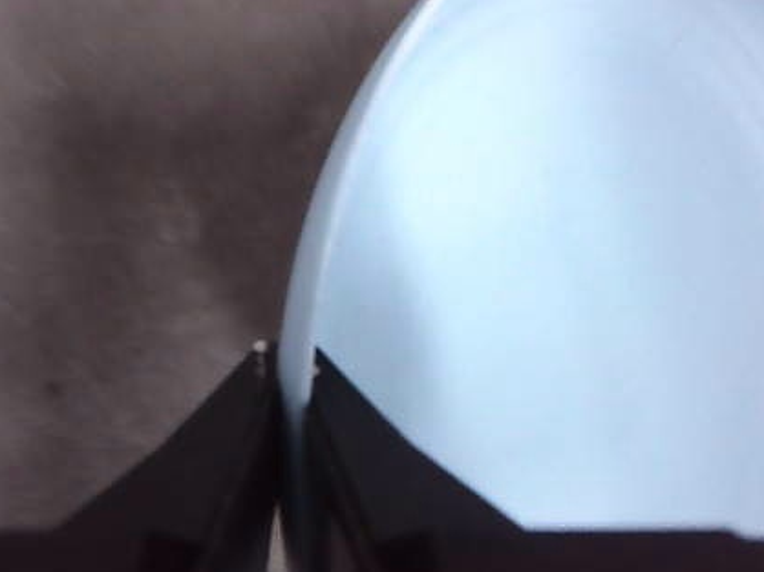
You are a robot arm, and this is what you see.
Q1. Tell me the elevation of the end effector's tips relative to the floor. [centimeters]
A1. 15.4

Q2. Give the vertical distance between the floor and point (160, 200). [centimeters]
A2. 0.0

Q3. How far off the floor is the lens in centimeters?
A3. 28.8

